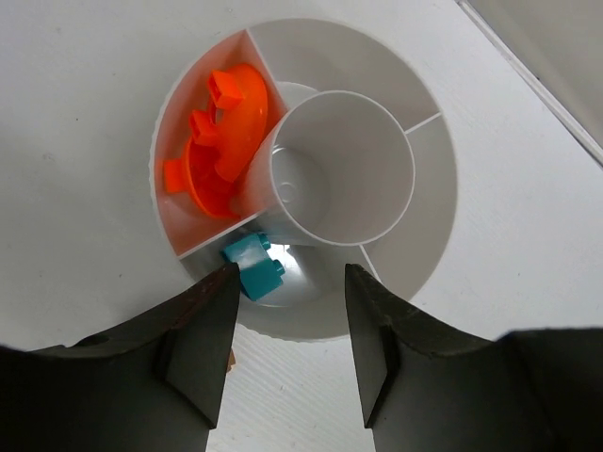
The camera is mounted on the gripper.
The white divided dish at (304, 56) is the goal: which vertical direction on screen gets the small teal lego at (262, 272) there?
up
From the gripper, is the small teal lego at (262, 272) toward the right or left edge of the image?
left
